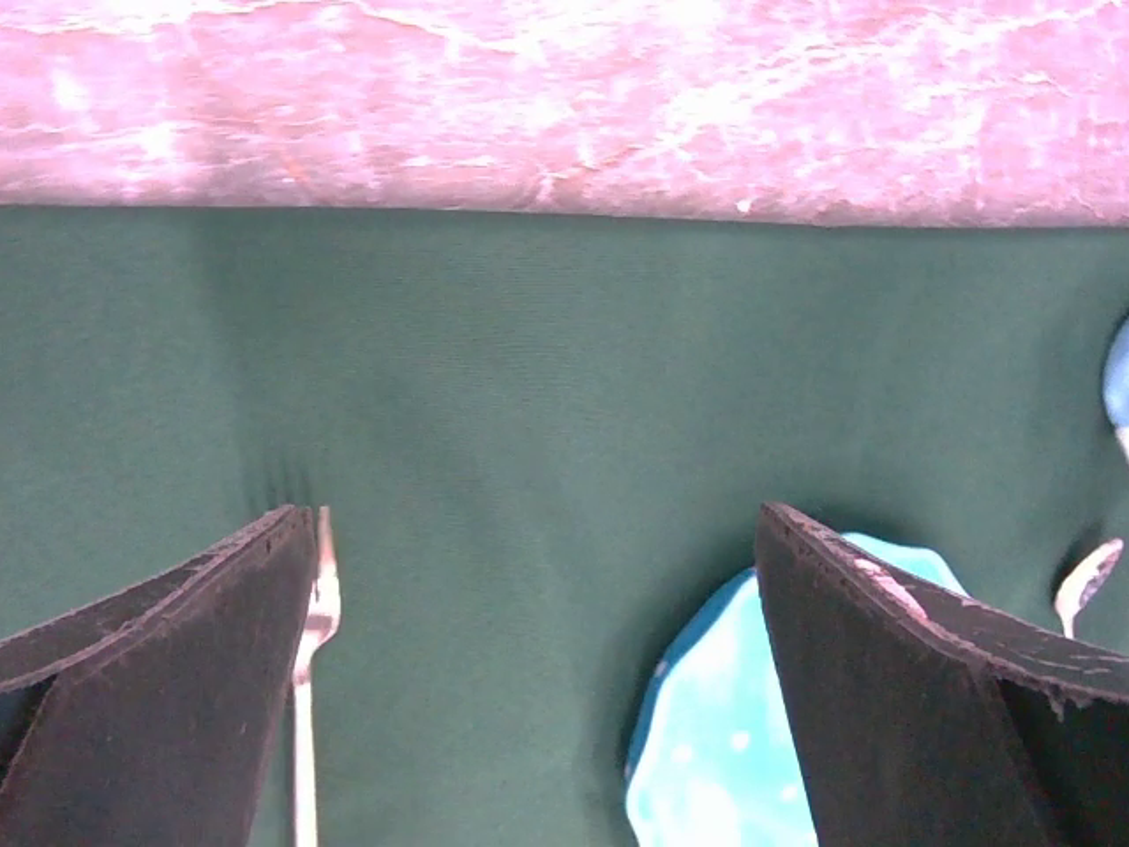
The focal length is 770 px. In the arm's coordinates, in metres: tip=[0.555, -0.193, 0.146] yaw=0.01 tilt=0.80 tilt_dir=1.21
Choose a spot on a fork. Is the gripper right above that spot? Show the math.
Fork: at (323, 634)
Going straight down, the gripper lands at: (405, 429)
Offset right in the image ≈ -0.030 m
Offset up in the image ≈ -0.072 m
Image right, in the arm's axes = (cos(yaw), sin(yaw)) = (cos(0.01), sin(0.01)) = (1.000, 0.010)
Image up, in the arm's axes = (-sin(yaw), cos(yaw)) = (-0.010, 1.000)
Move = offset right · image right + offset up · image up = -0.030 · (1.000, 0.010) + (-0.072) · (-0.010, 1.000) = (-0.029, -0.072) m
Goal = tip + move = (0.555, -0.193) + (-0.029, -0.072) = (0.526, -0.265) m
Length of the move = √((-0.029)² + (-0.072)²) = 0.078 m
Lined up (within 0.02 m)? 0.078 ≥ 0.02, so no
